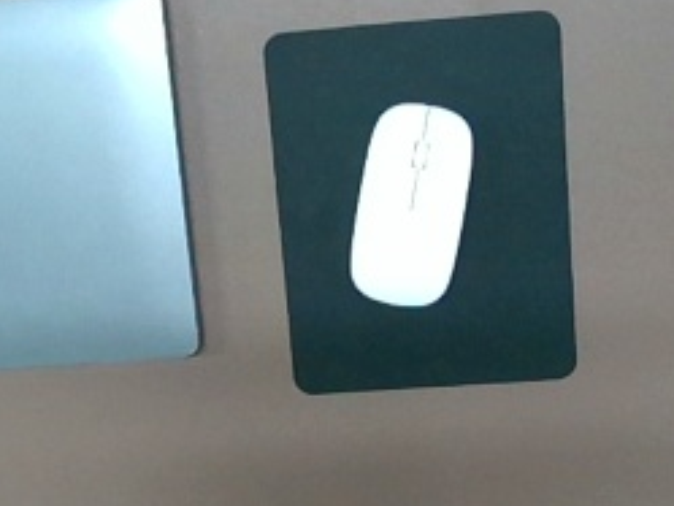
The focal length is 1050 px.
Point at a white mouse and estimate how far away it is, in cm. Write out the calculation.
Pixel: (410, 212)
Opposite edges: (395, 303), (428, 103)
Size in pixels = √((428 - 395)² + (303 - 103)²) = 203 px
True size ≈ 11.4 cm
Distance = focal length · true size / size in pixels = 1050 · 11.4 / 203 = 59.0 cm
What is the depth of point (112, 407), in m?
0.623
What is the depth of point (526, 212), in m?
0.588
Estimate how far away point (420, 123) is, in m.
0.583
